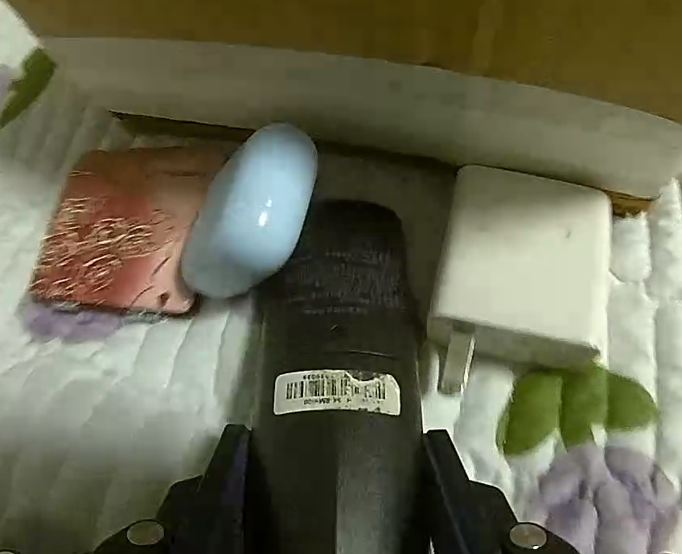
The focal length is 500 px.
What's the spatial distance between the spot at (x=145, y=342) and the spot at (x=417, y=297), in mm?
87 millimeters

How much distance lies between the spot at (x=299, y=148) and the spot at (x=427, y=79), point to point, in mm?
40 millimeters

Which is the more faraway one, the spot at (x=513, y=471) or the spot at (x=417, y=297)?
the spot at (x=417, y=297)

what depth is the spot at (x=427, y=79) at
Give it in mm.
111 millimeters

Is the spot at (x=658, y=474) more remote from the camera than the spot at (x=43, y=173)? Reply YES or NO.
NO

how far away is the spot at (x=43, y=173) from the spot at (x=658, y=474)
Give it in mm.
247 millimeters

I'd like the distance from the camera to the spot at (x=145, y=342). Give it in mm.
151 millimeters

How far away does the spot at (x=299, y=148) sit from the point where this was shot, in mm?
132 millimeters

